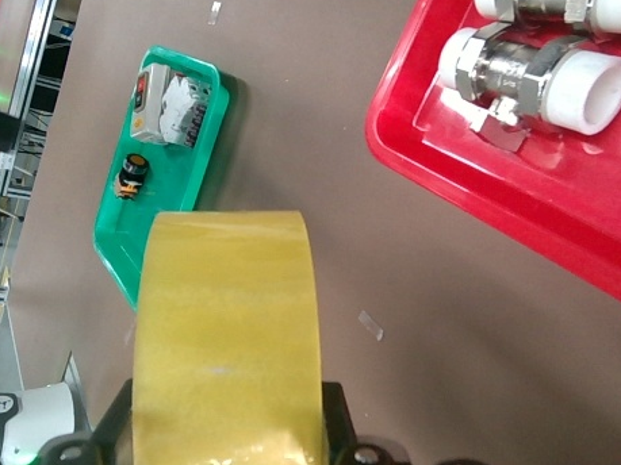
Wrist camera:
Report the point-to-point distance between the point at (6, 69) and the point at (60, 356). Measure in metres. Use a full sentence. The point at (60, 356) lies at a distance from the point at (6, 69) of about 1.456 m.
Measure the point at (495, 66) to the point at (337, 207), straight line. Measure in metres. Use a full sentence. The Euclidean distance from the point at (495, 66) to the point at (337, 207) measures 0.190 m.
Estimate depth: the point at (60, 356). Measure in metres. Use a full sentence. The distance between the camera and the point at (60, 356) comes out to 0.978 m.
Can you tell how far the point at (6, 69) is from the camera, in metres? Use a full sentence. The point at (6, 69) is at a depth of 1.916 m.
how far away is the point at (355, 195) from the camera in this shot
Measure in metres. Use a full sentence. The photo places the point at (355, 195) at a depth of 0.448 m.
How far off is the point at (76, 41) from the point at (606, 65), in metres? Use a full sentence. distance from the point at (606, 65) to the point at (76, 41) is roughly 1.209 m
Is the point at (606, 65) located more distant from the camera compared to the point at (76, 41)? (yes/no) No.
